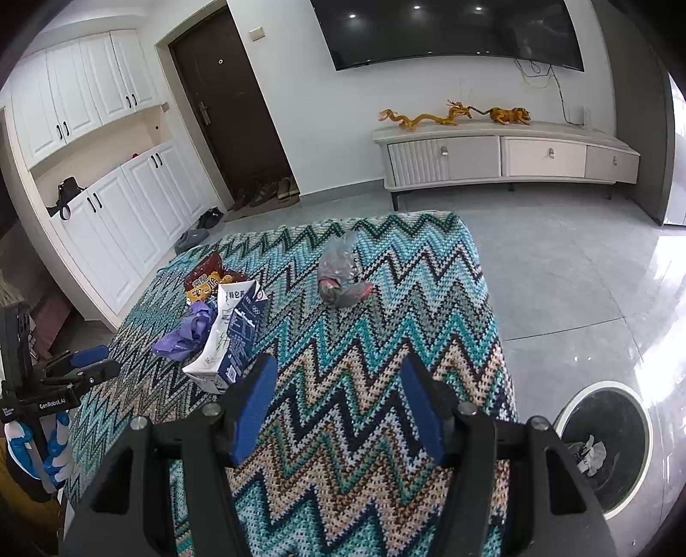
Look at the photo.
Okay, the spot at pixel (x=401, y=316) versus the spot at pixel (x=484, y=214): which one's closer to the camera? The spot at pixel (x=401, y=316)
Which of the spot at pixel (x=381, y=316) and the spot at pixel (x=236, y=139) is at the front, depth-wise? The spot at pixel (x=381, y=316)
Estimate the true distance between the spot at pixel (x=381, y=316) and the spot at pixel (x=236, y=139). 248.5 centimeters
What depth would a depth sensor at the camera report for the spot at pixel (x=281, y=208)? 186.4 centimeters
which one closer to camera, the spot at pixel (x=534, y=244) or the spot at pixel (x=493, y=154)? The spot at pixel (x=534, y=244)
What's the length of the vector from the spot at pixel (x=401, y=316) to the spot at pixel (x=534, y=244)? 102.8 centimeters
